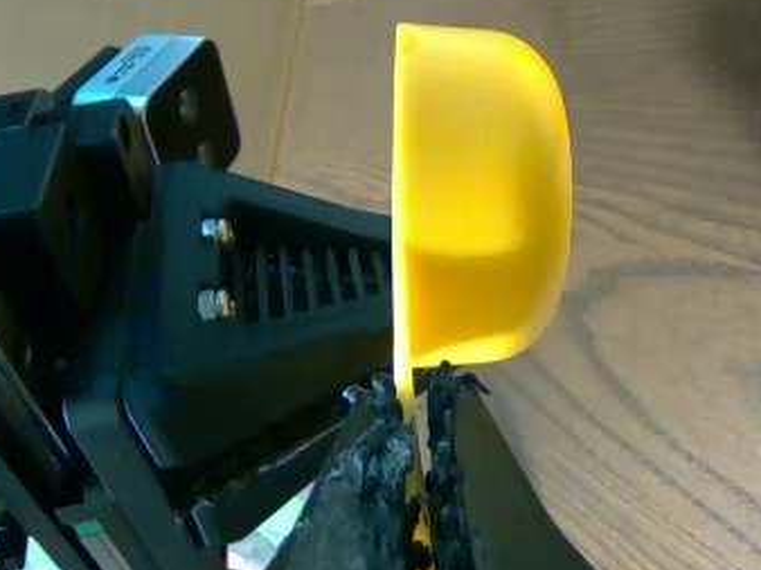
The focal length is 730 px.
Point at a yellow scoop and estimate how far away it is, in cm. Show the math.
Pixel: (480, 122)
Edge pixels: (481, 30), (481, 361)
Apparent size = 361 - 30 = 331 px
Real size ~ 5.4 cm
Depth = focal length * real size / apparent size = 730 * 5.4 / 331 = 11.9 cm
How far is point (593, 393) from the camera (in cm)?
32.0
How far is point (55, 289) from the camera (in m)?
0.121
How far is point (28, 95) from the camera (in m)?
0.144
